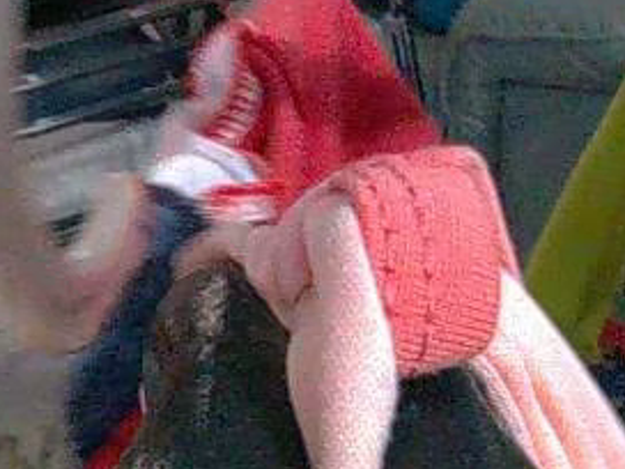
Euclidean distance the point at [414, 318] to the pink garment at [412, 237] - 0.6 centimetres
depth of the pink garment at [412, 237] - 6.8 centimetres
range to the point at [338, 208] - 7.1 centimetres
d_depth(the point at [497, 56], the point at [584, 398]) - 64.8 centimetres
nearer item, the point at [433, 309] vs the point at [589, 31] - the point at [433, 309]
